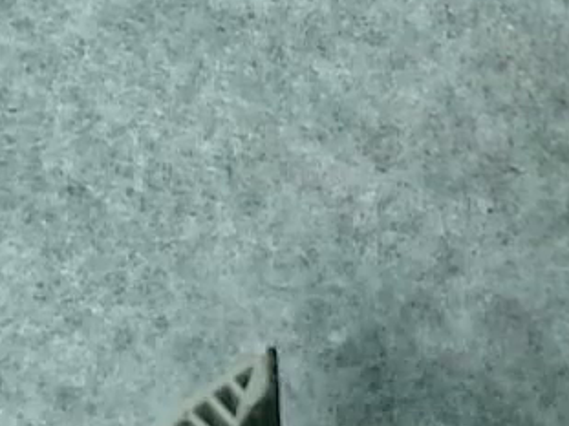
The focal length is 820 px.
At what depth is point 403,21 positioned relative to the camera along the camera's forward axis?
162mm

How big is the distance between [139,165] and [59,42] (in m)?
0.028

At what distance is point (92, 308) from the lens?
0.154 m

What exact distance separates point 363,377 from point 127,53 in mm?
75

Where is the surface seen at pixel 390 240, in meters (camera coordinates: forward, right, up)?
(0.154, 0.020, -0.005)

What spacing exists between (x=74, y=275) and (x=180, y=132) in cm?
3.3

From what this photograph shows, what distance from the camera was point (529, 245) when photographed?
154 mm

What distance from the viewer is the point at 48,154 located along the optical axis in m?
0.159

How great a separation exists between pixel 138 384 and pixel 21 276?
0.029 m

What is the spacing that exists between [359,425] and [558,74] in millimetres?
79

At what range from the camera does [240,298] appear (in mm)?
153

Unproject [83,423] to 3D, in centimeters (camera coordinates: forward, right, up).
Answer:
(15.0, -3.6, -3.8)

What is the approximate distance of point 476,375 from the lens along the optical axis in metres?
0.149

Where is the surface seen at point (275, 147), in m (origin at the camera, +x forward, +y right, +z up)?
(0.158, -0.002, 0.012)

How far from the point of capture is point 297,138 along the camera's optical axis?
158mm

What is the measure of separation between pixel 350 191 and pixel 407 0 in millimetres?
40

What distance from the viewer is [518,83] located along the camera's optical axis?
160mm

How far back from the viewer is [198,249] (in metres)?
0.155
